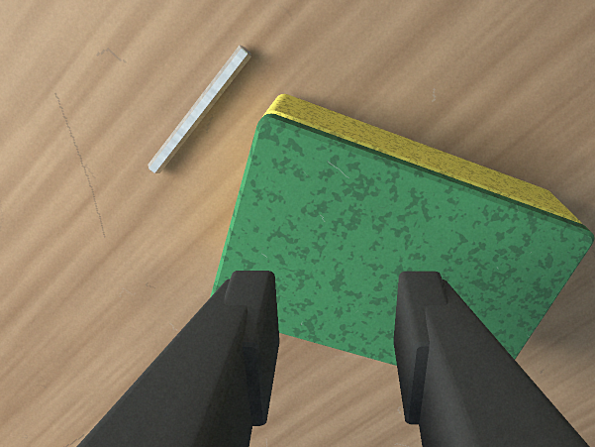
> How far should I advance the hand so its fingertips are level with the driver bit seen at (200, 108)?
6.0 centimeters
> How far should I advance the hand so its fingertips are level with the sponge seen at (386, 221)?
3.0 centimeters
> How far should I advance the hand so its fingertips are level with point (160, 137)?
6.3 centimeters
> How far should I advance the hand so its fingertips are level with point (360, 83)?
6.2 centimeters
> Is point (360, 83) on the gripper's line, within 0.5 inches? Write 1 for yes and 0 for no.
0
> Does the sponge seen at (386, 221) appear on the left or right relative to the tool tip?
Right
